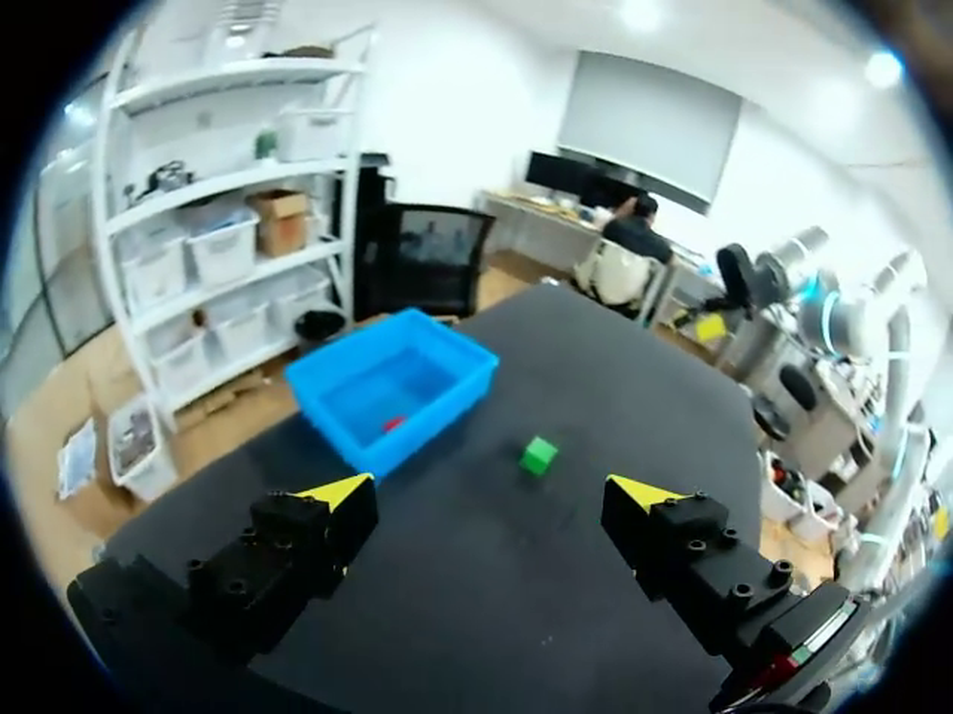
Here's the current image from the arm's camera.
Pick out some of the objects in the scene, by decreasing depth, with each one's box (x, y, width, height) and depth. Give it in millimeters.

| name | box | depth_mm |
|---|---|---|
| black computer monitor | [526, 152, 68, 44] | 2657 |
| black computer monitor | [579, 174, 66, 34] | 2557 |
| white chair | [575, 239, 83, 67] | 1874 |
| white plastic bin | [265, 266, 67, 69] | 1329 |
| black office chair | [356, 204, 140, 113] | 1194 |
| white plastic bin | [205, 286, 65, 75] | 1011 |
| brown cardboard box | [250, 189, 58, 68] | 1002 |
| white plastic bin | [275, 109, 70, 53] | 820 |
| blue plastic bin | [286, 309, 213, 170] | 425 |
| green cube | [520, 437, 38, 39] | 358 |

